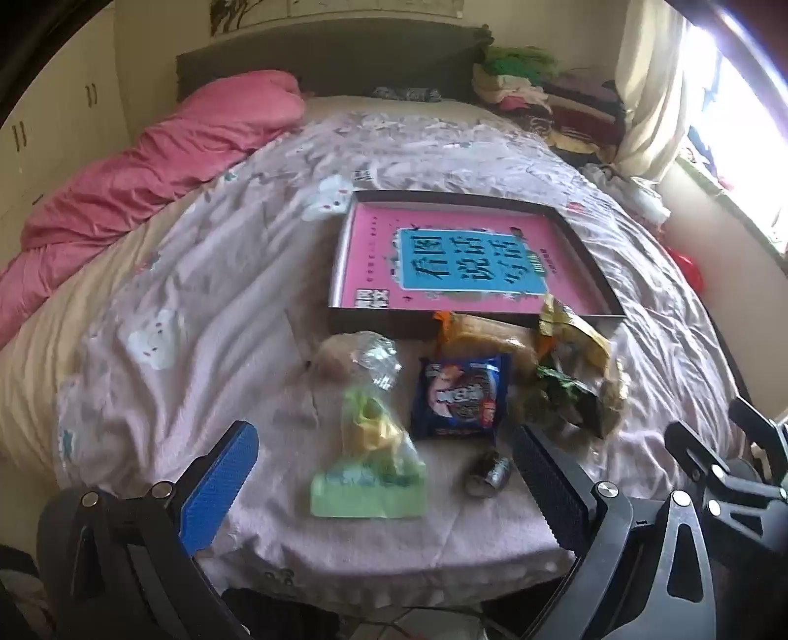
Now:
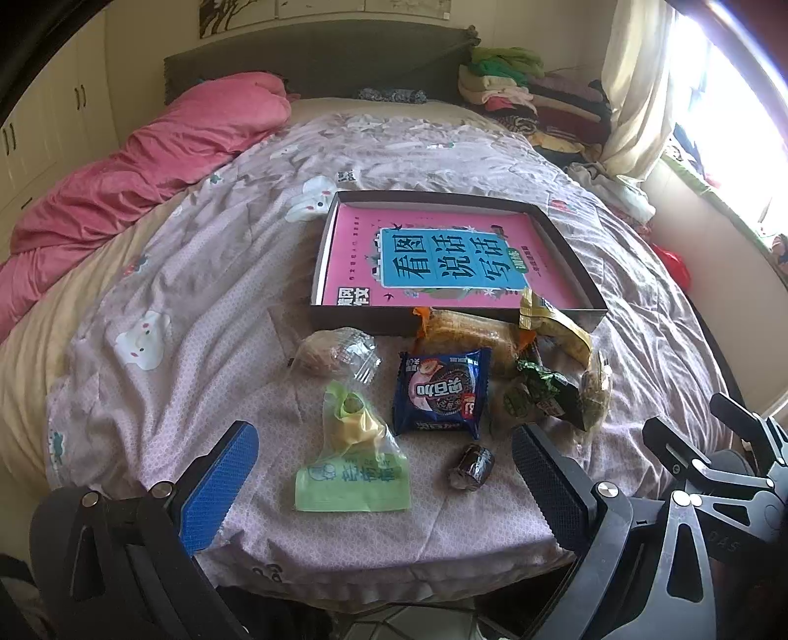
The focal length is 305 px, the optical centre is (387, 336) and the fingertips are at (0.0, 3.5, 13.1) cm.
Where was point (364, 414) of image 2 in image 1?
[383, 420]
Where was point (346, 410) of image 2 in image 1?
[365, 415]
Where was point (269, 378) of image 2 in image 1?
[286, 382]
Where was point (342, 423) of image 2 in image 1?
[360, 429]
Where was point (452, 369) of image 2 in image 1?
[473, 375]
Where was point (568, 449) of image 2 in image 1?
[584, 457]
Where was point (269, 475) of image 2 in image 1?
[285, 480]
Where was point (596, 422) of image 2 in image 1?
[613, 429]
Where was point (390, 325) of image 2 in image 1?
[410, 328]
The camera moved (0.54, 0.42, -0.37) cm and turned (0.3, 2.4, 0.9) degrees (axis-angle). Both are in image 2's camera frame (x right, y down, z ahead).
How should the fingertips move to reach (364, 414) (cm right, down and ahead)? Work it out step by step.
Match in image 1: (383, 420)
Lens distortion: small
Corrected for the turn = (383, 420) rotated by (-0.3, -2.4, -0.9) degrees = (372, 422)
Disparity in x = 372 - 364 = 8 px, too small to triangulate
Depth by eye ≈ 19.8 cm
Right of the camera ≈ -1.6 cm
Down from the camera ≈ 5.2 cm
From the fingertips = (right, down, depth) - fingertips = (-1.6, 5.2, 19.8) - (0.0, 3.5, 13.1) = (-1.6, 1.7, 6.7) cm
Is that point where the fingertips would close? no
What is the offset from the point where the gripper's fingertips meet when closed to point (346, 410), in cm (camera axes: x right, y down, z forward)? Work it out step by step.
Match in image 1: (365, 415)
Lens distortion: small
Corrected for the turn = (365, 415) rotated by (-0.3, -2.4, -0.9) degrees = (353, 417)
Disparity in x = 353 - 346 = 7 px, too small to triangulate
Depth by eye ≈ 20.1 cm
Right of the camera ≈ -2.8 cm
Down from the camera ≈ 5.0 cm
From the fingertips = (right, down, depth) - fingertips = (-2.8, 5.0, 20.1) - (0.0, 3.5, 13.1) = (-2.8, 1.5, 7.0) cm
Is that point where the fingertips would close? no
